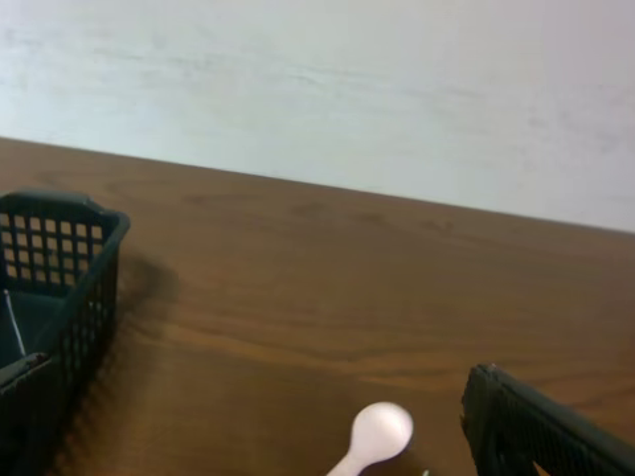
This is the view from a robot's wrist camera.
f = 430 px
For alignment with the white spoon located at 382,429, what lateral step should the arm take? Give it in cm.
7.9 cm to the right.
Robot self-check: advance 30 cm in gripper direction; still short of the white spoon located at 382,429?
No.
